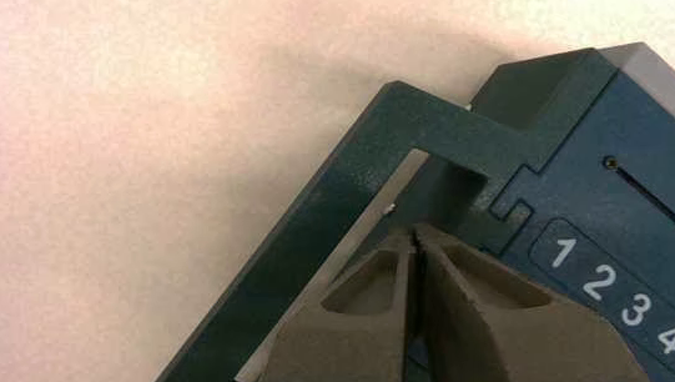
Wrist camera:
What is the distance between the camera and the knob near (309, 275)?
no knob in this image
